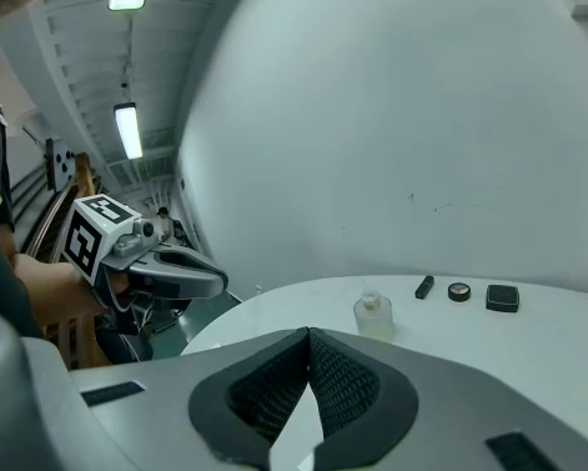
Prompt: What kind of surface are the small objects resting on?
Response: They are resting on a smooth white tabletop with a curved edge.

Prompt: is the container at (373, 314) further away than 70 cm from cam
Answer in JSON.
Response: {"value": false}

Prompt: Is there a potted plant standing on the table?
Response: No, there isn't.

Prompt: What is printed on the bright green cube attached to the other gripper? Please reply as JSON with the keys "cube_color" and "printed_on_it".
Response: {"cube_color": "white, not bright green", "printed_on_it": "black-and-white square marker patterns"}

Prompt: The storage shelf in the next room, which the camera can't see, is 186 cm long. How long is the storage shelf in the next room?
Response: 186 cm

